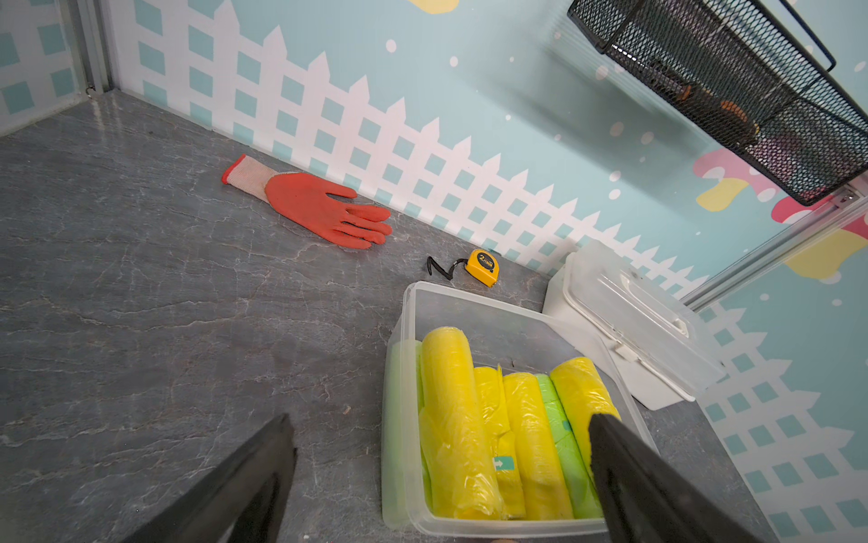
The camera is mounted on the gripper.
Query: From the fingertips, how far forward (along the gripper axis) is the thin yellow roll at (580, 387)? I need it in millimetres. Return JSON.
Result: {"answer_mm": 188}
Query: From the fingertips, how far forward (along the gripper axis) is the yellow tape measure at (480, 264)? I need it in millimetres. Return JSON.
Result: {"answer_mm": 402}
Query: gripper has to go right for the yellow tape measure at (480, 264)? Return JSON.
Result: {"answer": true}
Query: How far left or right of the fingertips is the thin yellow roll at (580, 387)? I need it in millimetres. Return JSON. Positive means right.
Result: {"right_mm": 163}
